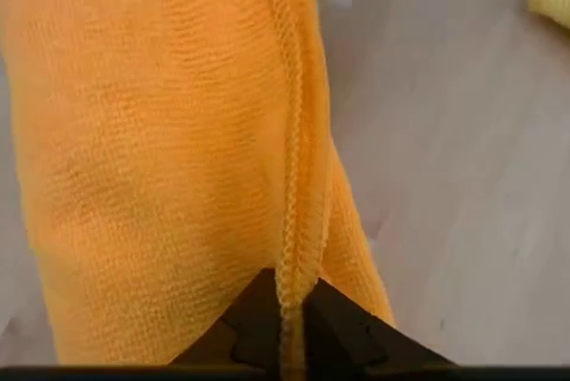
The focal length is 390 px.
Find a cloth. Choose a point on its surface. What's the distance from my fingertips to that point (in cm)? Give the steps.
Where the fingertips would meet: at (290, 283), depth: about 10.9 cm
Cloth: at (186, 192), depth: about 11.0 cm
Forward = object depth - fingertip depth = 11.0 - 10.9 = 0.1 cm
Right of the fingertips: about -2.9 cm
Down from the fingertips: about -2.5 cm
Straight-line distance = sqrt(forward^2 + right^2 + down^2) = sqrt(0.1^2 + (-2.9)^2 + (-2.5)^2) = 3.8 cm
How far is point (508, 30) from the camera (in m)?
0.15
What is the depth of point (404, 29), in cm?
14.7
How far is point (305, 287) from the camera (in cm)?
9.0
